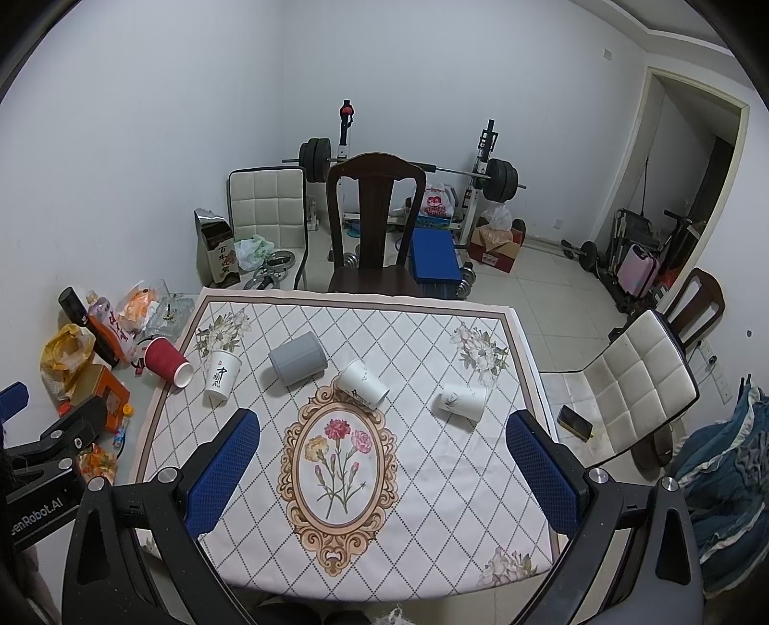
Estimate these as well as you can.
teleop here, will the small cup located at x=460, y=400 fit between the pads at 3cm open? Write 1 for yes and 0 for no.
0

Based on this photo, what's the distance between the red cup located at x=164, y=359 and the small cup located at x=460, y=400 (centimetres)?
62.9cm

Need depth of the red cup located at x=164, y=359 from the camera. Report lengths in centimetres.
51.5cm

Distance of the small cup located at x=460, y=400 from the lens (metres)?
0.543m

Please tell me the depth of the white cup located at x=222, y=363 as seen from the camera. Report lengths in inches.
21.2in

